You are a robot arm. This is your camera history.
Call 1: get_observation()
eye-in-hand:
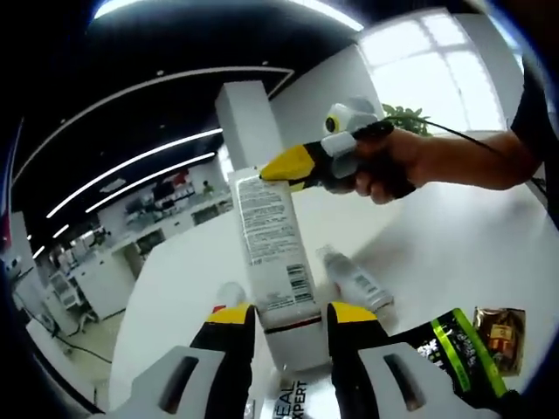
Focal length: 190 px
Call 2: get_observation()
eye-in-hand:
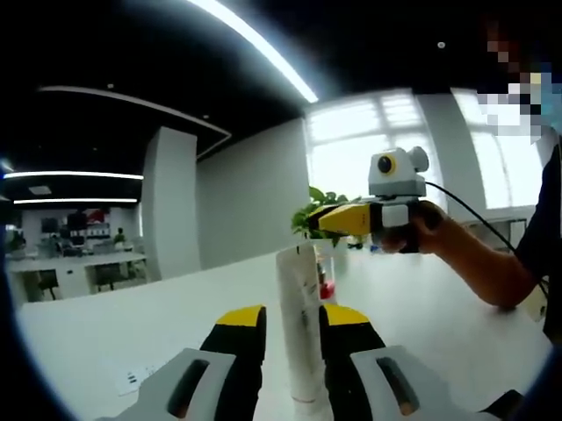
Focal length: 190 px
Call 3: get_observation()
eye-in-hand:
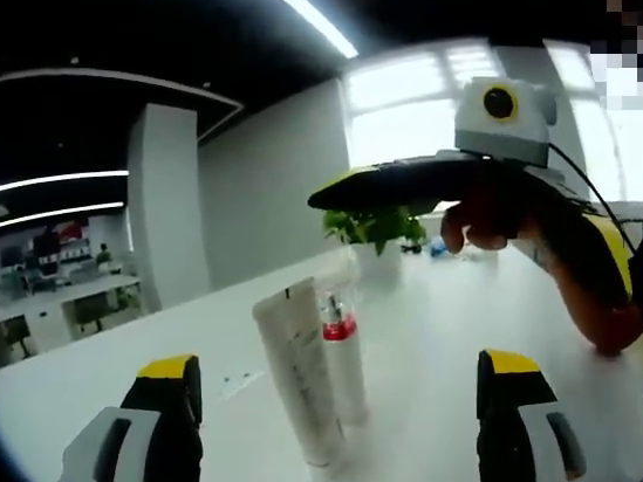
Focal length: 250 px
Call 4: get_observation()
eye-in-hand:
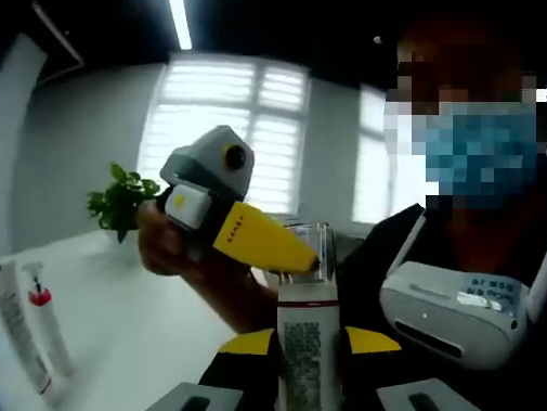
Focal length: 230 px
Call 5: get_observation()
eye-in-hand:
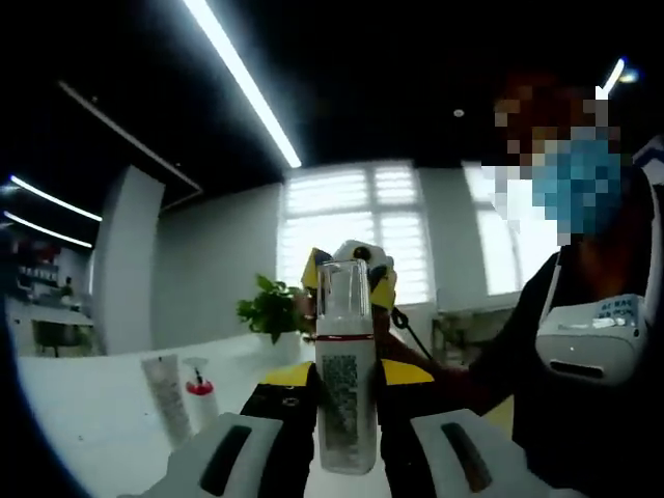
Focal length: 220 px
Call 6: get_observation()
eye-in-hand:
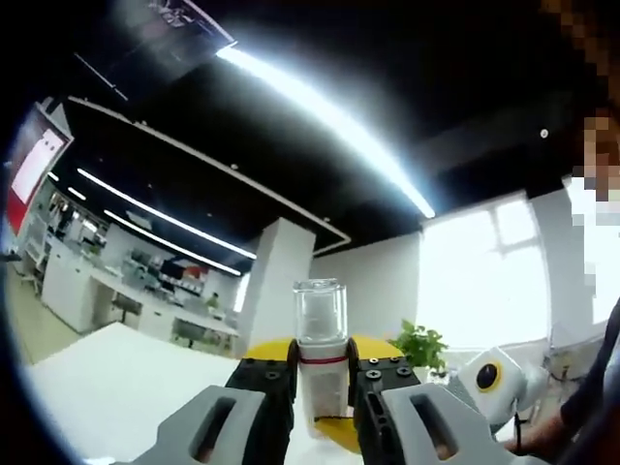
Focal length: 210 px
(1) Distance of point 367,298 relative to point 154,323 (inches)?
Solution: Looks like 114 inches.
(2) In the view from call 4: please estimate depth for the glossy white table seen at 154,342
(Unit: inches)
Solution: 13 inches.
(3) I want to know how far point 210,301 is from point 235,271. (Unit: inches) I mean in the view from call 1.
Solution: approx 3 inches
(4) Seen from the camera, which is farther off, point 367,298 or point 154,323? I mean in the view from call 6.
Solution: My answer is point 367,298.
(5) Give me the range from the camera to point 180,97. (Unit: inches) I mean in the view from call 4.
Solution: Roughly 87 inches from the viewpoint.
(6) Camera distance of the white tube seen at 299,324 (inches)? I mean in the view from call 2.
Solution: Roughly 4 inches from the viewpoint.
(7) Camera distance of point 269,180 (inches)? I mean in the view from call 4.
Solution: That's 94 inches.
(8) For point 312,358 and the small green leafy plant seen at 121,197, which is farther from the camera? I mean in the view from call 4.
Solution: I'd go with the small green leafy plant seen at 121,197.
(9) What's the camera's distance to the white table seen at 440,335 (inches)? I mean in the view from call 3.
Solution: 15 inches.
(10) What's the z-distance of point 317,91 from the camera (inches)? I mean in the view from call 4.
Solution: 96 inches.
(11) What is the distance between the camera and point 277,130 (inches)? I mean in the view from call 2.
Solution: It's about 108 inches away.
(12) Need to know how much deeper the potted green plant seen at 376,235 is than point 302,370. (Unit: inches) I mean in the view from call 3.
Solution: The potted green plant seen at 376,235 is 25 inches farther back.
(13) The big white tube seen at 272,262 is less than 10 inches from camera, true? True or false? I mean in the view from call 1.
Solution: True.
